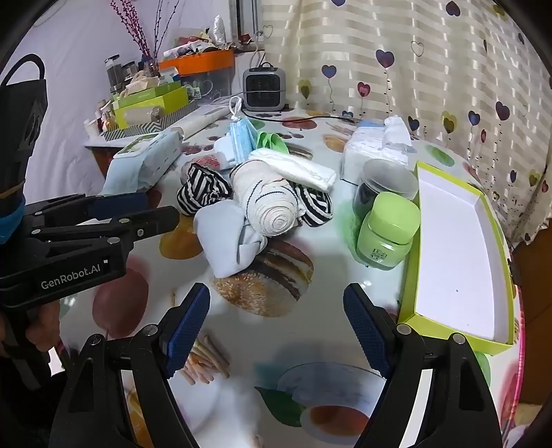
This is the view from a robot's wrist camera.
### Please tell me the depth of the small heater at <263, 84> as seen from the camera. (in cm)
47.7 cm.

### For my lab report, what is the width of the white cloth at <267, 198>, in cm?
4.4 cm.

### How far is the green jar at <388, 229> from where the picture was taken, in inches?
6.3 in.

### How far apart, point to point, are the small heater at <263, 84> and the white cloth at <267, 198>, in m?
0.487 m.

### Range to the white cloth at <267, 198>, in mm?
163 mm.

